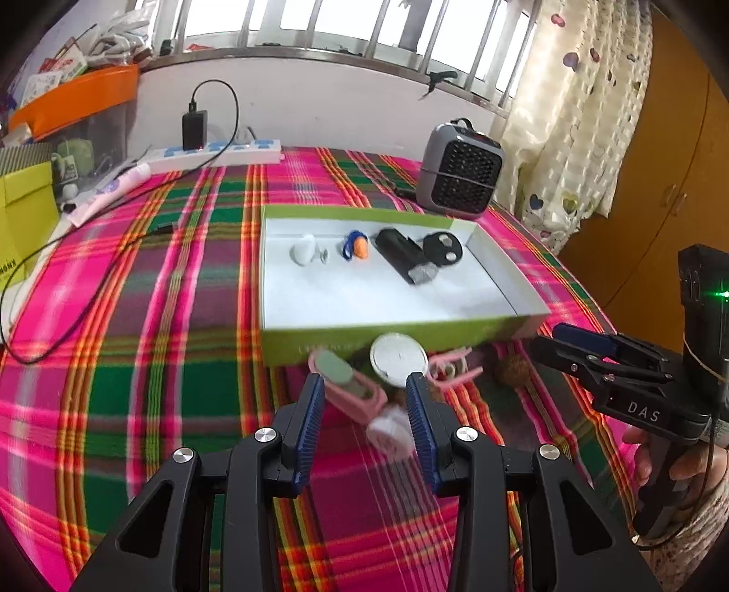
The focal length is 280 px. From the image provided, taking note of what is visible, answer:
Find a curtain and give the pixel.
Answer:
(579,123)

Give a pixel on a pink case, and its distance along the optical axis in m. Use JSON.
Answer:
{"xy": [351, 387], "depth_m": 0.149}

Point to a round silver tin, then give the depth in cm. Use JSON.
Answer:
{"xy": [399, 360], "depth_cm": 15.4}

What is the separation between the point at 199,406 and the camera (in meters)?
0.136

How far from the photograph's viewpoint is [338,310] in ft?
0.688

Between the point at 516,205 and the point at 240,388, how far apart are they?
0.890 metres

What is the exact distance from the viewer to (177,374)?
0.473 feet

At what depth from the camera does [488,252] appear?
0.294 meters

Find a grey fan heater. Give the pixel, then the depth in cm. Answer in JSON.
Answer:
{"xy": [460, 171], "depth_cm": 32.7}

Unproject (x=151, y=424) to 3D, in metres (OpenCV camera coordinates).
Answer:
(-0.124, 0.066, 0.118)

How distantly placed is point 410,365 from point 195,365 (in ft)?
0.435

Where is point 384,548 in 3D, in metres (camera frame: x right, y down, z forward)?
(0.010, 0.122, 0.105)

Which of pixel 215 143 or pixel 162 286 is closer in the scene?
pixel 162 286

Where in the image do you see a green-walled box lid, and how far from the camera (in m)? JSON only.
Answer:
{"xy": [326, 336], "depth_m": 0.154}

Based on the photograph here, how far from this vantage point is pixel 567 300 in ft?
1.036

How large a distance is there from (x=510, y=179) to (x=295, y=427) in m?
0.866

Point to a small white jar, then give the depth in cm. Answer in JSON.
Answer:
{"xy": [387, 433], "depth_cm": 13.0}

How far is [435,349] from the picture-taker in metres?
0.196

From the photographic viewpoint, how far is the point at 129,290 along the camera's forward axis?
0.173 meters

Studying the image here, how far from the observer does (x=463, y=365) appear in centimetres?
18.5

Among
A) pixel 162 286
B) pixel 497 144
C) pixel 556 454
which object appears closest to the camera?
pixel 556 454

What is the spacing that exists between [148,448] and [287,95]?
630mm

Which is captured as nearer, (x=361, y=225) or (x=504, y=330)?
(x=504, y=330)
